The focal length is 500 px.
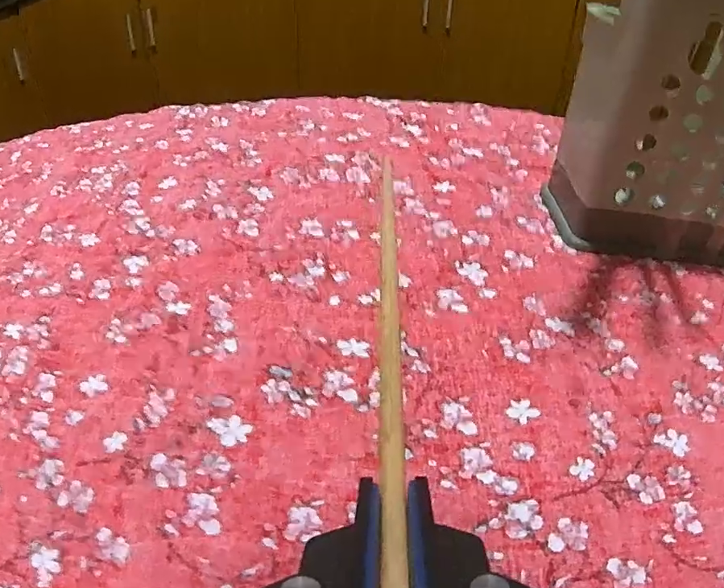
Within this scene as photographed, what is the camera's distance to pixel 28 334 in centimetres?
17.3

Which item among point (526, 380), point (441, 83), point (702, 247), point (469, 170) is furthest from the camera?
point (441, 83)

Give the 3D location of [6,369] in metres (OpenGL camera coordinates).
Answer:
(-0.143, -0.024, -0.159)

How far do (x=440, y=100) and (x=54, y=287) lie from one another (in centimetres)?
129.5

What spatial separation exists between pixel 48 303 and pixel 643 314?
25.6 cm

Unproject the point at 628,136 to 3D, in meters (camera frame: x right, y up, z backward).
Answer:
(0.107, 0.069, -0.175)

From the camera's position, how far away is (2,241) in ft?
0.731

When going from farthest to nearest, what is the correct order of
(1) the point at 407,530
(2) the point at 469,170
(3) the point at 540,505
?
(2) the point at 469,170 → (3) the point at 540,505 → (1) the point at 407,530

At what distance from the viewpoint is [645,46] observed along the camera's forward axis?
146 mm

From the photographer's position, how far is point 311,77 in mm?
1253

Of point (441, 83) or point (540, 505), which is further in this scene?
point (441, 83)

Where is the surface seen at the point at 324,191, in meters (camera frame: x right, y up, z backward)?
(-0.018, 0.051, -0.242)

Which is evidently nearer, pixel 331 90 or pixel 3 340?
pixel 3 340

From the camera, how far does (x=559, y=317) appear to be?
18.2cm

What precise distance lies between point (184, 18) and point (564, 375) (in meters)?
1.318

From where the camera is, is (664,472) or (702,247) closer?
(664,472)

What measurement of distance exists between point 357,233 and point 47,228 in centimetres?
16.9

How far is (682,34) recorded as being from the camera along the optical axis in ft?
0.451

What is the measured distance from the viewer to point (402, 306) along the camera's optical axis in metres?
0.184

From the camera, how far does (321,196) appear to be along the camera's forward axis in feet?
0.785

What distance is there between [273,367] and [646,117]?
173 mm

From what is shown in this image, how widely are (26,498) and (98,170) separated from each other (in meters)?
0.211

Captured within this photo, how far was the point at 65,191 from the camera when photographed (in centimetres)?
25.5
